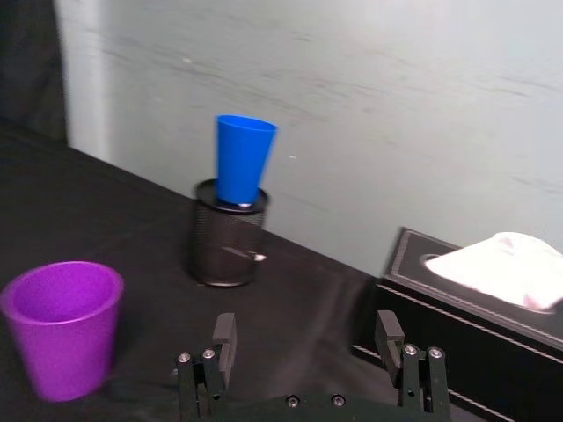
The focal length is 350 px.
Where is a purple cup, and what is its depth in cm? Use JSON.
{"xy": [64, 324], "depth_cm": 20.1}
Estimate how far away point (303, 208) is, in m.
0.796
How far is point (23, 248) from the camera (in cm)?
37.7
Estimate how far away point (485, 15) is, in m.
0.538
